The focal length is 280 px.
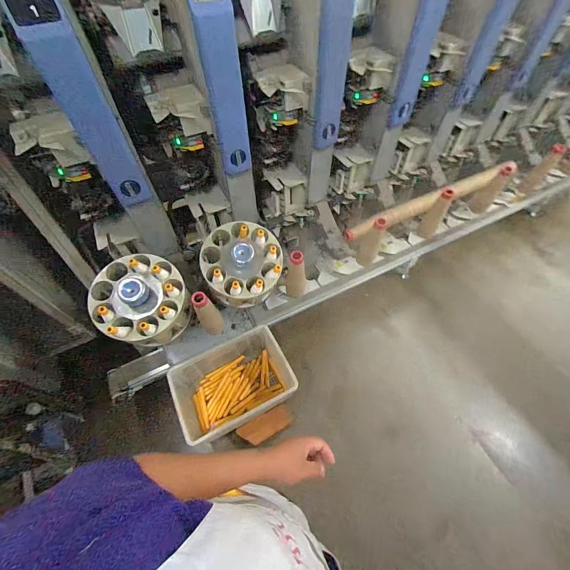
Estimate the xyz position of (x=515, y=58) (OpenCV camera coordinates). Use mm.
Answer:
(923, -907, 1134)

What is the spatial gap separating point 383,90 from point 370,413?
1308 mm

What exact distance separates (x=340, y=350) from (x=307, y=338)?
227 mm

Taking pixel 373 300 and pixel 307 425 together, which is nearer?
pixel 307 425

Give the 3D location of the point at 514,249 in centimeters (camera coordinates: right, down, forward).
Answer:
(169.6, -26.0, 209.3)

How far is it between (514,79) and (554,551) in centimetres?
188.2

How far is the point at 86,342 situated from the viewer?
110.1cm

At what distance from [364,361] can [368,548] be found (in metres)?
0.820

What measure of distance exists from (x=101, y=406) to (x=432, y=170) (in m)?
1.864

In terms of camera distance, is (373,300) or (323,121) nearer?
(323,121)

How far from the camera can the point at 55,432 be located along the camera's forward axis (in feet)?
3.726

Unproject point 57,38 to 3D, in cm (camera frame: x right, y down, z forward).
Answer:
(-42.9, -46.4, 53.4)

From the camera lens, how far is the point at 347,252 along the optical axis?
122.5 centimetres

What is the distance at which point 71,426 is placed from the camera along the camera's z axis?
117.8 centimetres

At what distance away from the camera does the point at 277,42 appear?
810mm

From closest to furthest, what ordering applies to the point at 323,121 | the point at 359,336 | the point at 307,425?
1. the point at 323,121
2. the point at 307,425
3. the point at 359,336

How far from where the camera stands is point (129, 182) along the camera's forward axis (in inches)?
29.80

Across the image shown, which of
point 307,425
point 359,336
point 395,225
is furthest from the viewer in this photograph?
point 359,336

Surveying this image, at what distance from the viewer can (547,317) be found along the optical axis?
6.285ft

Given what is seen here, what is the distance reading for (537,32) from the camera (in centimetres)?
107.3

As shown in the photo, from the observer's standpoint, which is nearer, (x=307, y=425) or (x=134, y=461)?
(x=134, y=461)

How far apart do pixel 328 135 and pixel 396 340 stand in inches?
49.94

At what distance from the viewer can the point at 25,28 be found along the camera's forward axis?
0.494 m
